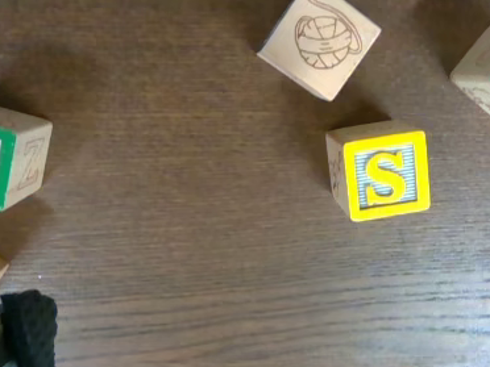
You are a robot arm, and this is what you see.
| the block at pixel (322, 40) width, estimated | 3 cm |
